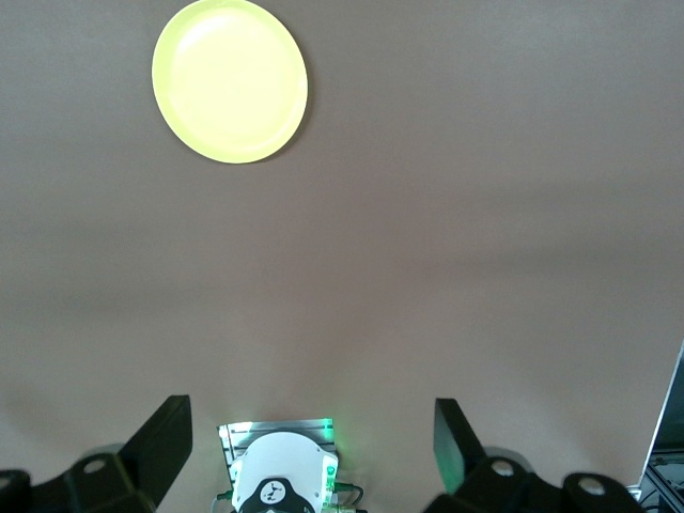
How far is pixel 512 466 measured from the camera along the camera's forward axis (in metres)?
0.104

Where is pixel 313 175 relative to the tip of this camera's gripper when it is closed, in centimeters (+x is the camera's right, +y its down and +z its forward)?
(-3.1, -17.0, 39.2)

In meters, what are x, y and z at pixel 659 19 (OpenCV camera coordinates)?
(0.379, -0.287, 0.495)

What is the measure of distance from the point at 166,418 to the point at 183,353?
0.570 meters

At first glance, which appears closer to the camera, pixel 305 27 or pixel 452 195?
pixel 305 27

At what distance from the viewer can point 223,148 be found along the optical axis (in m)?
0.535

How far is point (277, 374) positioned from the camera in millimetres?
673

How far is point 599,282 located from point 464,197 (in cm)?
25.9

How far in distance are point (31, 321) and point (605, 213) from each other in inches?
34.14

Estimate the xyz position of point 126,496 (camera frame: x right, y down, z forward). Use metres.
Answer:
(-0.049, 0.053, 0.092)

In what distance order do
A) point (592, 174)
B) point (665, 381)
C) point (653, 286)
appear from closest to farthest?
point (592, 174)
point (653, 286)
point (665, 381)

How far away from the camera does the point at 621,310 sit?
644mm

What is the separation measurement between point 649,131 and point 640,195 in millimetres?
86

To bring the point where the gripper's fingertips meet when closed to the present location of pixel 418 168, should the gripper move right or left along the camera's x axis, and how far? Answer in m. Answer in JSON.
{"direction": "right", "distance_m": 0.110}

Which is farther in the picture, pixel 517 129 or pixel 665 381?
pixel 665 381

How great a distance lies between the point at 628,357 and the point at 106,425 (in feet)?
2.919

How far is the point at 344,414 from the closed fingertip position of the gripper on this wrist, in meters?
0.581

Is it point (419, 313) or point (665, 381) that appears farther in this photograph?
point (665, 381)

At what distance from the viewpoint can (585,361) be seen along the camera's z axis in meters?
0.679

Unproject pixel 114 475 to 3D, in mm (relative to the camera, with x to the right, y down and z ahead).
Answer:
(-58, 55, 104)

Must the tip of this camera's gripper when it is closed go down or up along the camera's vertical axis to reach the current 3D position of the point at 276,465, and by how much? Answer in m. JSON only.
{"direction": "down", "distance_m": 0.265}

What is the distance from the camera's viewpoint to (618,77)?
0.518m

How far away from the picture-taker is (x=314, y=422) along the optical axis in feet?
2.335

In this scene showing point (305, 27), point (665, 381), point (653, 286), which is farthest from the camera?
point (665, 381)

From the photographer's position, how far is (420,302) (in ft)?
2.071

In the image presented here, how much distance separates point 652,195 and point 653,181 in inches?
0.78

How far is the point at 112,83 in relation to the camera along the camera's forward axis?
50.8cm
